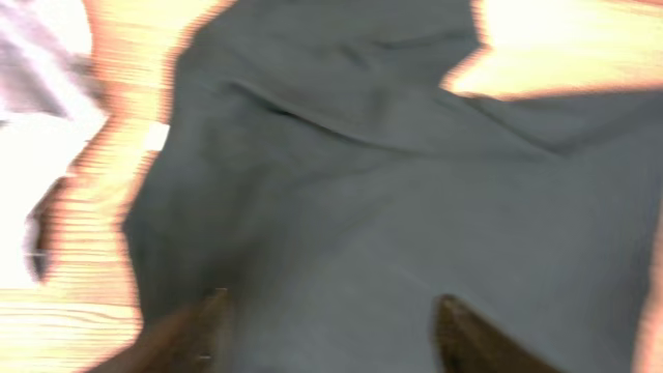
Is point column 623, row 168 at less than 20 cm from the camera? no
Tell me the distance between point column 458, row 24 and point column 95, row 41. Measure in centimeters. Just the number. 36.6
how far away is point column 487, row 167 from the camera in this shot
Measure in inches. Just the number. 14.7
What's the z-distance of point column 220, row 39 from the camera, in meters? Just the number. 0.330
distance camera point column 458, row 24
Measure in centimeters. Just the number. 36.5
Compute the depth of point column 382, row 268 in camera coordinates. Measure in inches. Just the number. 14.1
